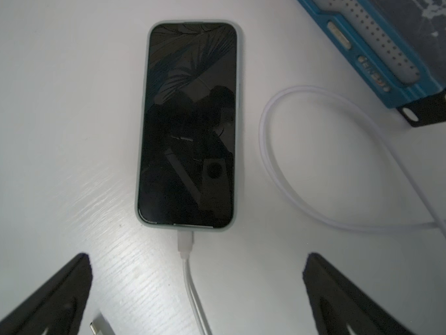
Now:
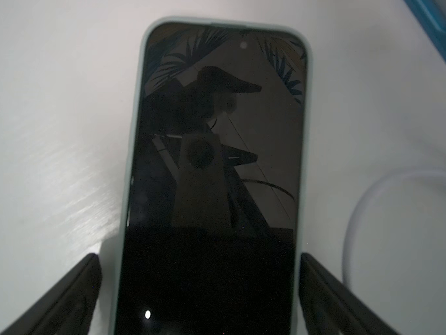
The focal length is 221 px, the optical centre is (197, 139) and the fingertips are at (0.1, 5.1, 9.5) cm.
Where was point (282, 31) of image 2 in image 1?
[224, 23]
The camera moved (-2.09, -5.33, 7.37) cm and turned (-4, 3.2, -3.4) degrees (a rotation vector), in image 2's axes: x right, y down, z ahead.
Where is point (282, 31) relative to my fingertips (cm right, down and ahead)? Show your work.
Same point in image 1: (224, 23)
Lens distortion: small
Without the rotation = (224, 23) rotated by (4, -3.2, 3.4) degrees = (220, 5)
Shift in x = 220 - 282 = -62 px
Pixels from centre = 220 - 197 = 23 px
Depth = (focal length × move right - pixels from centre × move ahead) / shift = (221 × (-2.09) - 23 × 7.37) / (-62) = (-461.89 - 169.51) / (-62) = -631.4 / (-62) = 10.2 cm
Right of the camera ≈ 3.9 cm
Down from the camera ≈ -4.7 cm
Offset = (right, down, depth) - fingertips = (3.9, -4.7, 10.2) - (0.1, 5.1, 9.5) = (3.8, -9.8, 0.7) cm
Between the fingers? no
